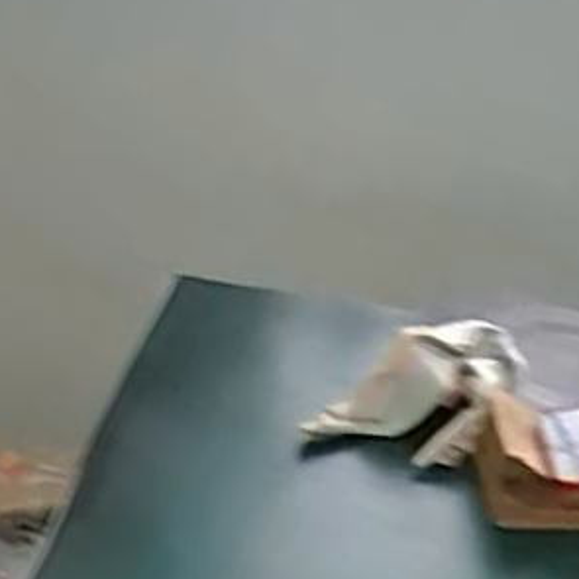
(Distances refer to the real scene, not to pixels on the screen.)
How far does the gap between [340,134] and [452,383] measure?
872 mm

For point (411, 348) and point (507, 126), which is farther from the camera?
point (507, 126)

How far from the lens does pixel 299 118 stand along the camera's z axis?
5.708 feet

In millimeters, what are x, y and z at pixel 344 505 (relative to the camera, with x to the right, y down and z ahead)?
(40, 158, 839)

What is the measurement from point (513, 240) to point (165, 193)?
2.090ft

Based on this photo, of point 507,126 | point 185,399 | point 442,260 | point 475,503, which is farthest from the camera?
point 442,260

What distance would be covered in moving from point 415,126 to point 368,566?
0.94m

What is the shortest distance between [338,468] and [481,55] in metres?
0.76

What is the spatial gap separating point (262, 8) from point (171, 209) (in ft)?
1.58

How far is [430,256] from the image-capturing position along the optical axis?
177.8cm

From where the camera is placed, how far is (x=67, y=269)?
2.07 m

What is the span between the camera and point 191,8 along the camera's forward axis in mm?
1739

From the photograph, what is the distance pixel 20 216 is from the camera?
209.2cm

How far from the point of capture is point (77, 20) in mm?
1898

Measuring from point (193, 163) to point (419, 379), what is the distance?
43.10 inches

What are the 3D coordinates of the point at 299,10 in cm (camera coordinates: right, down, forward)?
(1.5, -40.1, 157.9)

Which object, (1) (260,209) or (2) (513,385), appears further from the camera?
(1) (260,209)

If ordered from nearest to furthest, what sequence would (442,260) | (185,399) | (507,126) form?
1. (185,399)
2. (507,126)
3. (442,260)

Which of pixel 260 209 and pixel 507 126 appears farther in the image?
pixel 260 209

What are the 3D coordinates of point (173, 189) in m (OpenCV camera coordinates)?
(-0.207, -0.179, 1.977)

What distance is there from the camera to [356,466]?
2.887 feet

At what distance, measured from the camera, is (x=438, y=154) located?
164.2 cm

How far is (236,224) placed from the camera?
194.6cm
